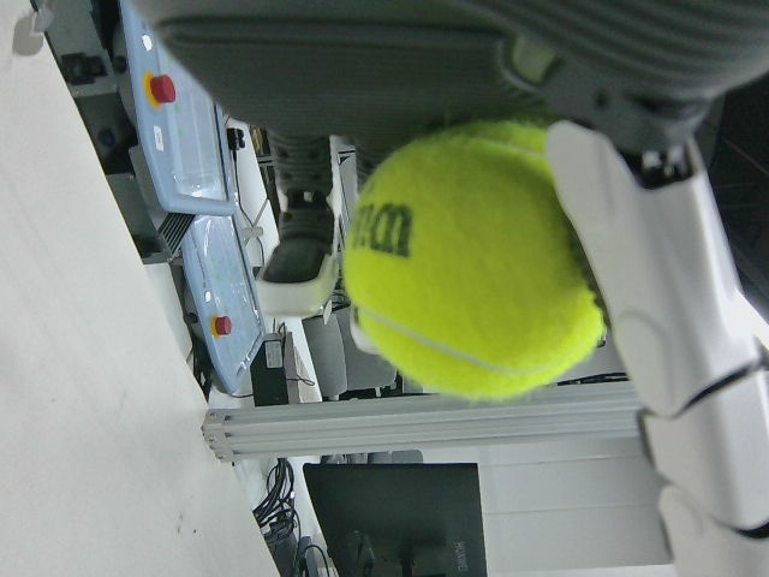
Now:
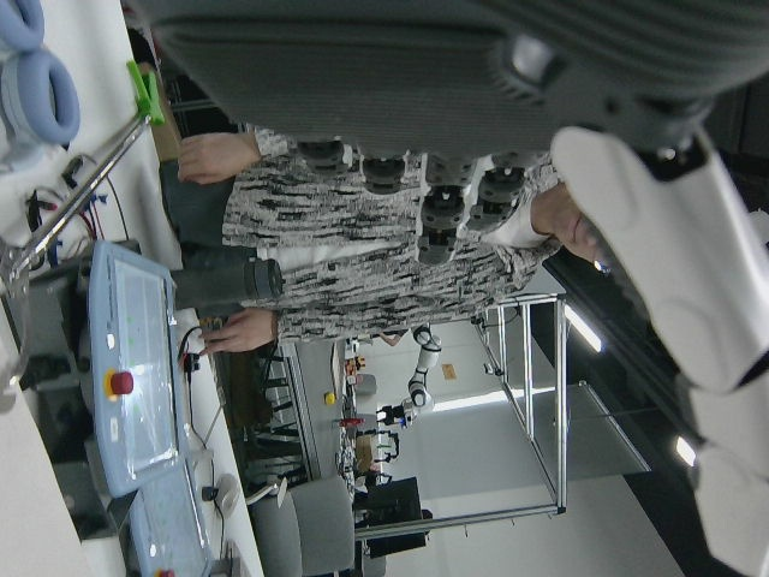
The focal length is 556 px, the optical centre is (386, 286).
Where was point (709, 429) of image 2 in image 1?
moved
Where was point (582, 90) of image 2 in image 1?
on the gripper
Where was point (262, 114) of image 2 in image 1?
on the gripper
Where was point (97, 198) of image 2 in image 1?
out of view
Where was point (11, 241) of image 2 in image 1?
out of view
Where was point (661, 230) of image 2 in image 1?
moved
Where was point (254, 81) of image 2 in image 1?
on the gripper
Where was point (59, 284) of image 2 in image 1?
out of view
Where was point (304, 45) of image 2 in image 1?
on the gripper
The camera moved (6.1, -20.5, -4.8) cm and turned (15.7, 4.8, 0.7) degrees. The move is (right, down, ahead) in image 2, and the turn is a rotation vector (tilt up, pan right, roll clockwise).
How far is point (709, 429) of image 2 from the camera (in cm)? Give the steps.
Same point in image 1: it moved, so can't triangulate
Depth by eye ≈ 13.5 cm
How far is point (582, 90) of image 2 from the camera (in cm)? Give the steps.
Same point in image 1: it moves with the camera, so can't triangulate
Depth by eye ≈ 8.2 cm
